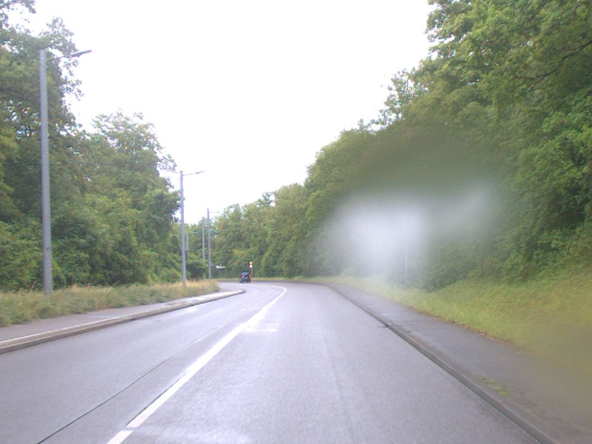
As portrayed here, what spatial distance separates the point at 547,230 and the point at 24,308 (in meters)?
15.6

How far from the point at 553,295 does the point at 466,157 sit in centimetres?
1462

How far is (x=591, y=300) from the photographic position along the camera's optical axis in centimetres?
1988

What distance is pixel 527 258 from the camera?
27841 mm

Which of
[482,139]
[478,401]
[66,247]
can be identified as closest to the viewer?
[478,401]

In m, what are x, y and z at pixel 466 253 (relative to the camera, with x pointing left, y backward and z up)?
(-7.50, -39.29, -1.35)

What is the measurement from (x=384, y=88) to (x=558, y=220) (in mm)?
38062

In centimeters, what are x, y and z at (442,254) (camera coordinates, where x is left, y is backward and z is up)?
(-684, -4181, -145)

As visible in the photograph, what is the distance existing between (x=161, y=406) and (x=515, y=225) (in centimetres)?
2191

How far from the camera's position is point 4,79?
45.1m

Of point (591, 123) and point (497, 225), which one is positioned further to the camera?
point (497, 225)

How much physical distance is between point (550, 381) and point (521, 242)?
18.7m

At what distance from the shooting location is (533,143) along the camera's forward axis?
26.7 metres

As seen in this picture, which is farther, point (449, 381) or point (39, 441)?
point (449, 381)

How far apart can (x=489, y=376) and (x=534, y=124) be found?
1719cm

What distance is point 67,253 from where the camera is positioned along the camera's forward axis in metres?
45.1

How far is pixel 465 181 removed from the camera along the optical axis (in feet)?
123

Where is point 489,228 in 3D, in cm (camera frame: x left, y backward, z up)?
(-724, -3327, -24)

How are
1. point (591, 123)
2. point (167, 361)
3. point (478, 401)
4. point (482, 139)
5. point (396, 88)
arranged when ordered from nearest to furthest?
point (478, 401) → point (167, 361) → point (591, 123) → point (482, 139) → point (396, 88)

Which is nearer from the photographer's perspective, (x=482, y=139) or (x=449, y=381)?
(x=449, y=381)

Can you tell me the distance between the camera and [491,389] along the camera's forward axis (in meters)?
10.1

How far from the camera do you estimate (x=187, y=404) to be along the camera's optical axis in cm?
1013

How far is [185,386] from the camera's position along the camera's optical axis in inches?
462
